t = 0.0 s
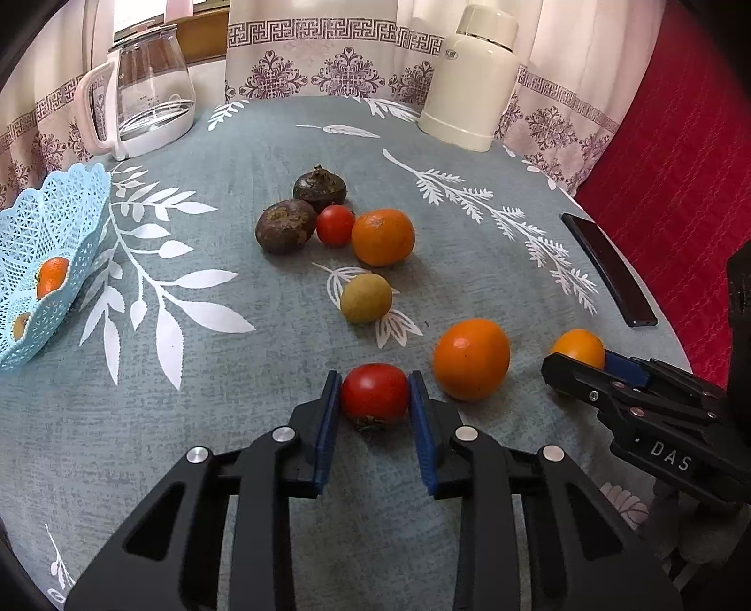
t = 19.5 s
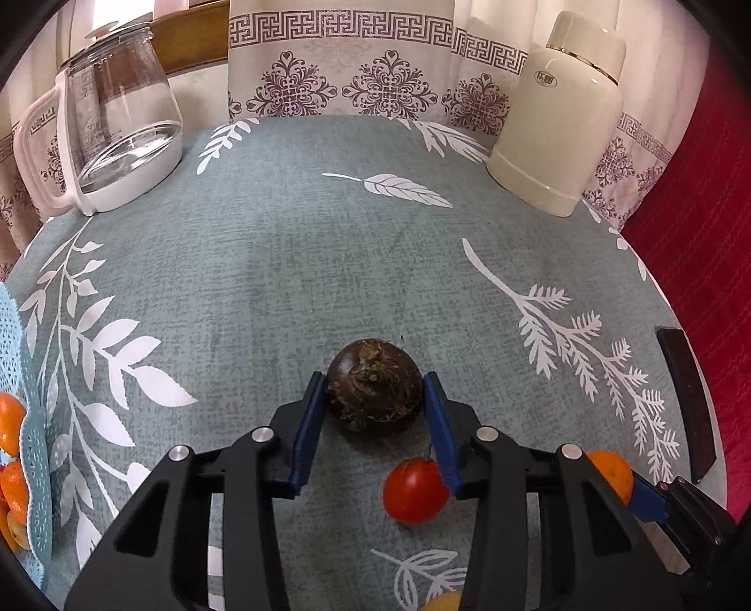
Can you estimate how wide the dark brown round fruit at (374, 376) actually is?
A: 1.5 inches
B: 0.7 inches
A

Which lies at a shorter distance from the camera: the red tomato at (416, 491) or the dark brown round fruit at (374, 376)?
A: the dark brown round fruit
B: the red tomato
B

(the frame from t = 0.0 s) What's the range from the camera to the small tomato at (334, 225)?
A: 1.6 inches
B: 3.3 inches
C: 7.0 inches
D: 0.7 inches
C

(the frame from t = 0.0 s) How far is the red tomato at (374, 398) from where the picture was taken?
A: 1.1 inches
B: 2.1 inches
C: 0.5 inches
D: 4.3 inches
D

